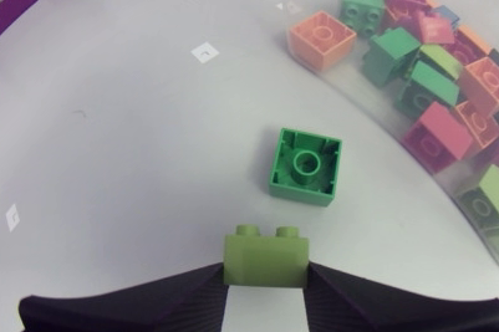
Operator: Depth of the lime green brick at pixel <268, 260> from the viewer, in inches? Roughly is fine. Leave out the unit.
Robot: 4
